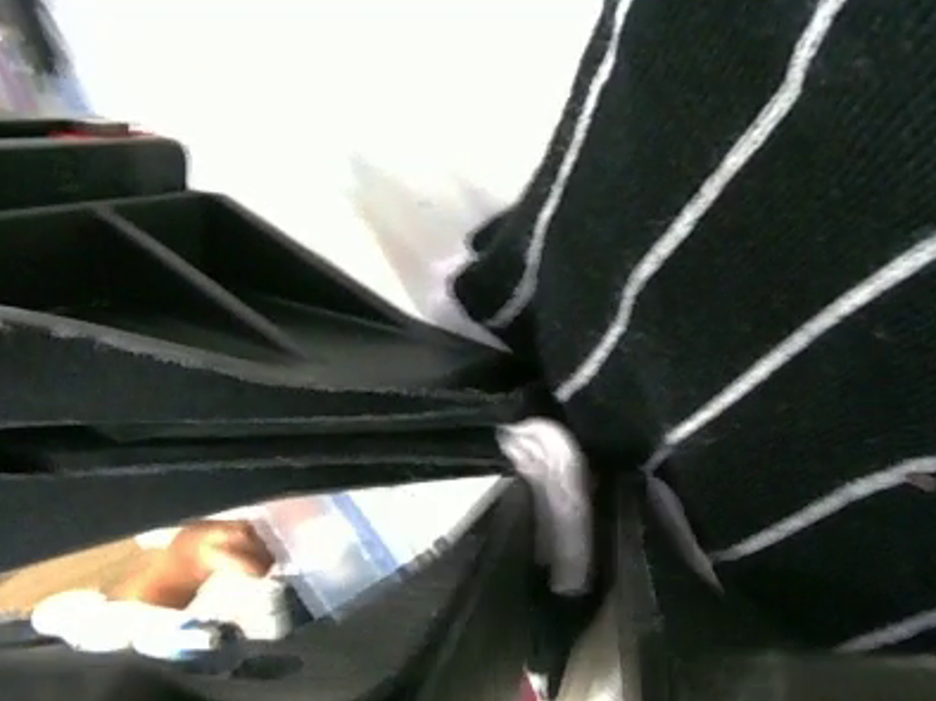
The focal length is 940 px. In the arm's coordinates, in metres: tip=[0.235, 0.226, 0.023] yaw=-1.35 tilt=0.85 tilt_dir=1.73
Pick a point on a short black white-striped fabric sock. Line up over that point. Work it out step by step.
Short black white-striped fabric sock: at (925, 238)
Spot straight below the gripper: (606, 471)
Offset right in the picture ≈ 0.041 m
Offset up in the picture ≈ 0.073 m
Picture right, in the arm's axes = (cos(yaw), sin(yaw)) = (cos(-1.35), sin(-1.35)) = (0.219, -0.976)
Picture up, in the arm's axes = (-sin(yaw), cos(yaw)) = (0.976, 0.219)
Move = offset right · picture right + offset up · picture up = 0.041 · (0.219, -0.976) + 0.073 · (0.976, 0.219) = (0.080, -0.024) m
Target = tip + move = (0.235, 0.226) + (0.080, -0.024) = (0.315, 0.202) m
Distance to move = √(0.080² + (-0.024)²) = 0.084 m
Lined up to begin with (within 0.02 m)? 0.084 ≥ 0.02, so no
